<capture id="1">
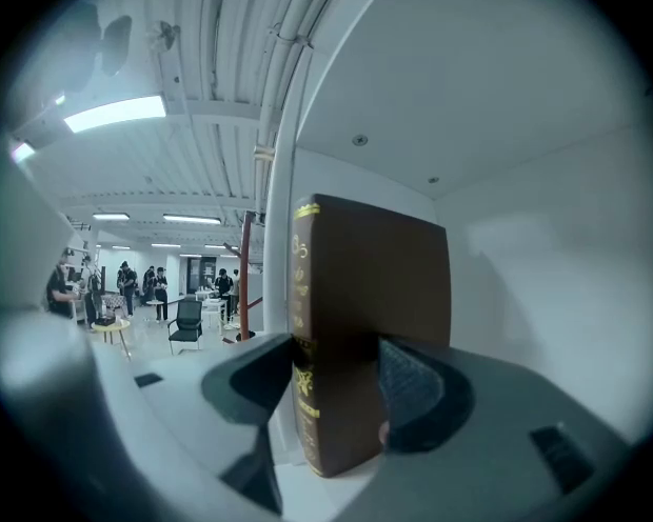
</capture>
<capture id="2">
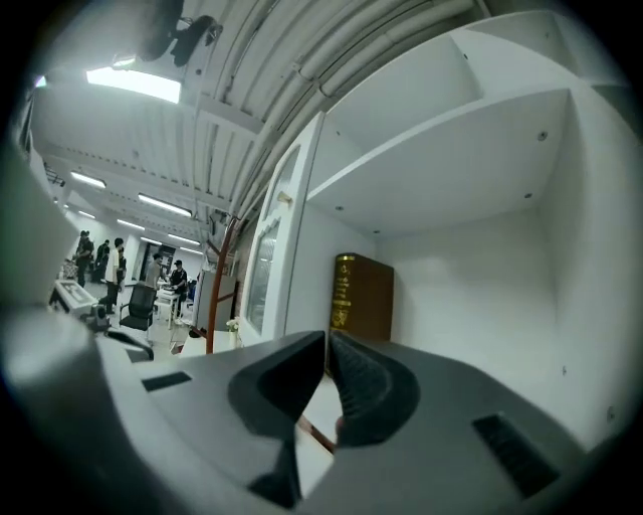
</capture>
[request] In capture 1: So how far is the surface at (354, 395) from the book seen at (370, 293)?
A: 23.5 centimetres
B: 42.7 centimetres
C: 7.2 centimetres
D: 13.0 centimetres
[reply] C
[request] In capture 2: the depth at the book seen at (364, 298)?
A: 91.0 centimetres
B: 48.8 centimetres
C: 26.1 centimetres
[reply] C
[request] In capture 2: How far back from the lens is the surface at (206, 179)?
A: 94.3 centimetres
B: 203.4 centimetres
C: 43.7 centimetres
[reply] B
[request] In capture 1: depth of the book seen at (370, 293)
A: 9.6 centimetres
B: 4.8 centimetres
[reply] A
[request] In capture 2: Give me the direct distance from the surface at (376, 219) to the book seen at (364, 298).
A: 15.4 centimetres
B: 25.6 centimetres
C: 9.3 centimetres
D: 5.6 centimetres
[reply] A
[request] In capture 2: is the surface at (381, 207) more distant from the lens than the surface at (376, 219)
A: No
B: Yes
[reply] A
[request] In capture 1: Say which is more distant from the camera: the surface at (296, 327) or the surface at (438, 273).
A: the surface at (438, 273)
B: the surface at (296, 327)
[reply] A
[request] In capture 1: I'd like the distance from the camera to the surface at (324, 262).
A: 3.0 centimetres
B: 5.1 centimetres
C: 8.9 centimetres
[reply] C
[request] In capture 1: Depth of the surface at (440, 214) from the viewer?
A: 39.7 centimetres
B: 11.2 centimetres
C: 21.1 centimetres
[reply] C
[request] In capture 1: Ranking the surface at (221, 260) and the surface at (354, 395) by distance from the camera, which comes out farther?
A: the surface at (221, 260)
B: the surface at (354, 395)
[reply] A
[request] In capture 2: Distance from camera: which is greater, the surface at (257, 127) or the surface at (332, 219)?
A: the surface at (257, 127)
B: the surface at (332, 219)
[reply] A
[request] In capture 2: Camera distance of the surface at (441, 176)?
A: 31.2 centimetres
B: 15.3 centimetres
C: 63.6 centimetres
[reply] B
